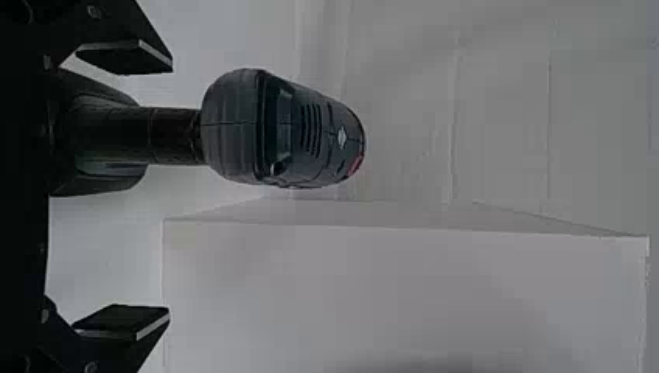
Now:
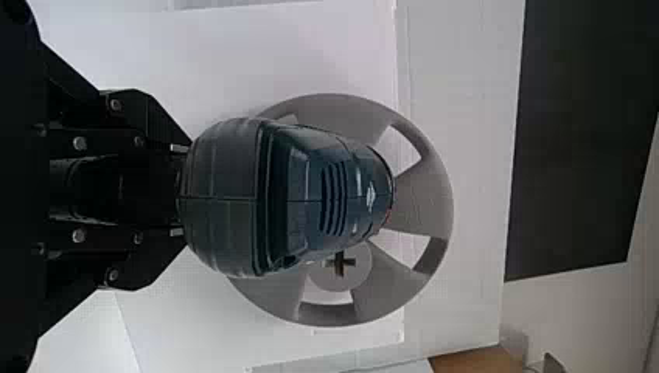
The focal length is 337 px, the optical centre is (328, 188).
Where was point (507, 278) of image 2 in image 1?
out of view
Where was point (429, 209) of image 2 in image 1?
out of view
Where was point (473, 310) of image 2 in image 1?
out of view
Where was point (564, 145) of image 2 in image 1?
out of view
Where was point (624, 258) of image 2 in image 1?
out of view
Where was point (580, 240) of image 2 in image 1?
out of view
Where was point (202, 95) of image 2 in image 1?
[345, 334]
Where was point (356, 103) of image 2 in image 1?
out of view
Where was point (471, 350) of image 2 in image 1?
out of view
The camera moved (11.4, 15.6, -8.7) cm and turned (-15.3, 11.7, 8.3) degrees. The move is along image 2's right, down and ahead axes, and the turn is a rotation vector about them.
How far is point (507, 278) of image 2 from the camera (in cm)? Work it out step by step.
In image 1: out of view, so can't triangulate
Estimated depth ≈ 131.3 cm
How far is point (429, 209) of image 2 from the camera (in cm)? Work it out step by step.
In image 1: out of view, so can't triangulate
Estimated depth ≈ 37.0 cm
